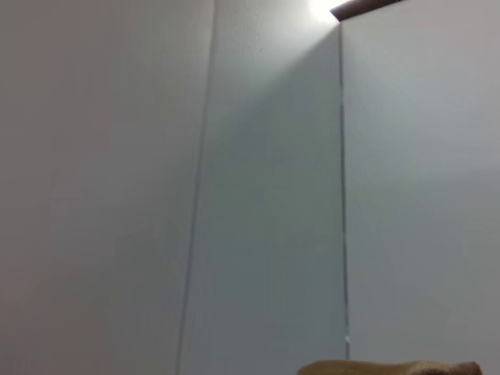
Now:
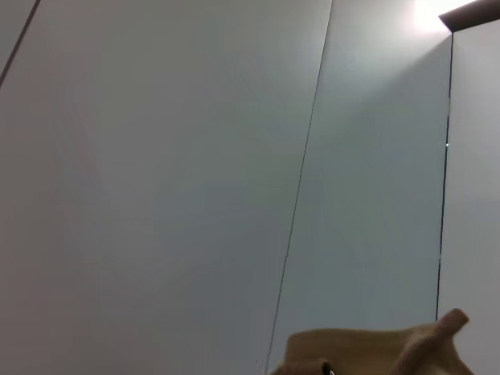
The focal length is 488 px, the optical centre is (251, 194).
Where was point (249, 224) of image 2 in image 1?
[144, 230]
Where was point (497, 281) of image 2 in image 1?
[397, 260]
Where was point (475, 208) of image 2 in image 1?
[373, 192]
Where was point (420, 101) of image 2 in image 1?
[314, 92]
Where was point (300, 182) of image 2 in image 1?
[197, 180]
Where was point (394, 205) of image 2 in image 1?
[296, 196]
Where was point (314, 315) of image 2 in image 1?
[223, 316]
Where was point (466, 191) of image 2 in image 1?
[363, 176]
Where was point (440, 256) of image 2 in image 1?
[344, 241]
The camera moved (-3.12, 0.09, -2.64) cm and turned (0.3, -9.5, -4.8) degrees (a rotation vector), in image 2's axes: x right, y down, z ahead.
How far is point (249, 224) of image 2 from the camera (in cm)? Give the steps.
Match in image 1: (144, 230)
Lens distortion: small
Corrected for the turn = (144, 230) rotated by (-0.3, 9.5, 4.8) degrees = (224, 226)
Disparity in x = 224 - 249 = -25 px
Pixels from centre = 224 - 251 = -27 px
Depth = (focal length × move right - pixels from centre × move ahead) / disparity = (488 × (-3.12) - (-27) × (-2.64)) / (-25) = (-1522.56 - 71.28) / (-25) = -1593.84 / (-25) = 63.8 cm
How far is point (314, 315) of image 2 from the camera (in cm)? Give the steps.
Match in image 1: (223, 316)
Lens distortion: small
Corrected for the turn = (223, 316) rotated by (-0.3, 9.5, 4.8) degrees = (294, 320)
Disparity in x = 294 - 314 = -20 px
Pixels from centre = 294 - 251 = 43 px
Depth = (focal length × move right - pixels from centre × move ahead) / disparity = (488 × (-3.12) - 43 × (-2.64)) / (-20) = (-1522.56 - (-113.52)) / (-20) = -1409.04 / (-20) = 70.5 cm
